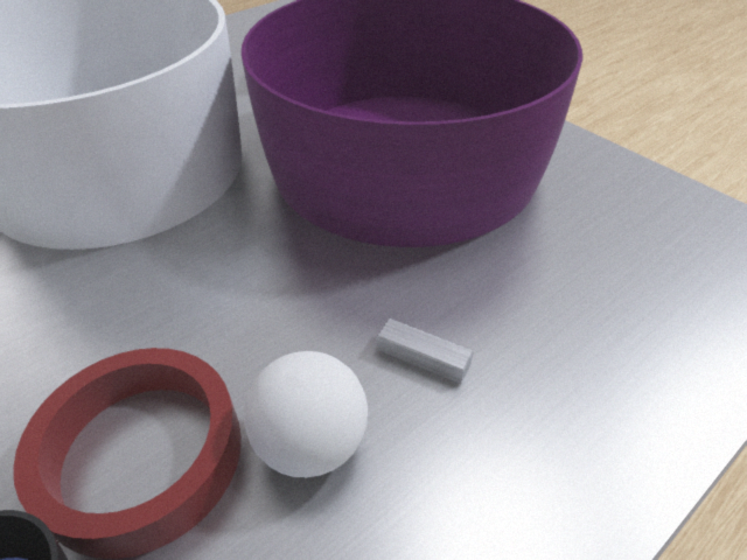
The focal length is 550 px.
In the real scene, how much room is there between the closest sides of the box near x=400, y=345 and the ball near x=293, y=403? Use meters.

0.04 m

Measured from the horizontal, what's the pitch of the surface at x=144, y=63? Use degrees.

86 deg

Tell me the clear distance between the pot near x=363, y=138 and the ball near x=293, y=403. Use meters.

0.12 m

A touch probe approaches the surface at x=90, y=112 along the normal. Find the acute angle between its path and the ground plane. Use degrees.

2 deg

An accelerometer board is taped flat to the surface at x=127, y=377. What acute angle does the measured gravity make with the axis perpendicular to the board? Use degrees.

90 deg

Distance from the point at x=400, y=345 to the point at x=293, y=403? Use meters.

0.09 m

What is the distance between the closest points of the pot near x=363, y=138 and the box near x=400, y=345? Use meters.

0.07 m

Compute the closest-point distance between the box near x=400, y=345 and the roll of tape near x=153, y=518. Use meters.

0.08 m

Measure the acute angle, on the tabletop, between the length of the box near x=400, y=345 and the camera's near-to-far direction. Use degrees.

62 deg

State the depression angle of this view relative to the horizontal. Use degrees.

45 deg

